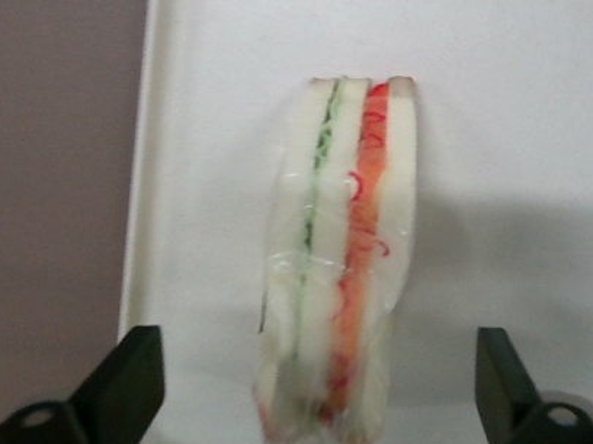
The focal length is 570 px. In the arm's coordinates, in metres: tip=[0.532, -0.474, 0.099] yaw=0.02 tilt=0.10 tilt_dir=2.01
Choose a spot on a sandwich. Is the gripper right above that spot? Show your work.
Sandwich: at (340, 254)
Spot straight below the gripper: (328, 321)
Gap right in the picture ≈ 0.003 m
Gap up in the picture ≈ 0.018 m
Picture right, in the arm's axes = (cos(yaw), sin(yaw)) = (cos(0.02), sin(0.02)) = (1.000, 0.020)
Picture up, in the arm's axes = (-sin(yaw), cos(yaw)) = (-0.020, 1.000)
Move = gap right × picture right + gap up × picture up = 0.003 × (1.000, 0.020) + 0.018 × (-0.020, 1.000) = (0.003, 0.018) m
Goal = tip + move = (0.532, -0.474) + (0.003, 0.018) = (0.535, -0.456) m
Distance to move = √(0.003² + 0.018²) = 0.018 m
Lined up (within 0.02 m)? 0.018 < 0.02, so yes
